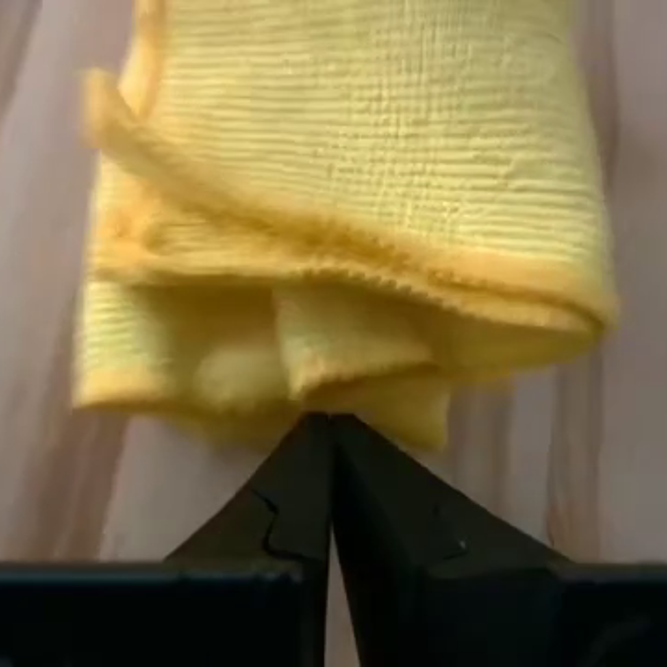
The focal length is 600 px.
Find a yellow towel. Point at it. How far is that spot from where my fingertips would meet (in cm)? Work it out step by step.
Where the fingertips would meet: at (339, 444), depth ≈ 11.0 cm
Yellow towel: at (327, 393), depth ≈ 10.0 cm
Forward = object depth - fingertip depth = 10.0 - 11.0 = -1.0 cm
Right of the fingertips ≈ -0.3 cm
Down from the fingertips ≈ -1.0 cm
Straight-line distance = √(forward² + right² + down²) = √((-1.0)² + (-0.3)² + (-1.0)²) = 1.4 cm
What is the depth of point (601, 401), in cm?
12.9
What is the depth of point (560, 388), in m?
0.130
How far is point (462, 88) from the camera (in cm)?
9.4
